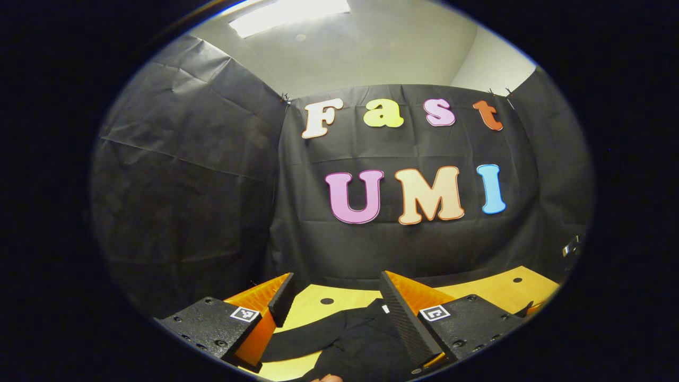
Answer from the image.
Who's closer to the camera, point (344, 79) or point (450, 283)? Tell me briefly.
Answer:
Point (450, 283), it seems.
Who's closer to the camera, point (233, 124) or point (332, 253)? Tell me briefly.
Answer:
Point (233, 124), it seems.
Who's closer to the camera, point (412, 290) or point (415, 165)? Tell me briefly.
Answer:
Point (412, 290), it seems.
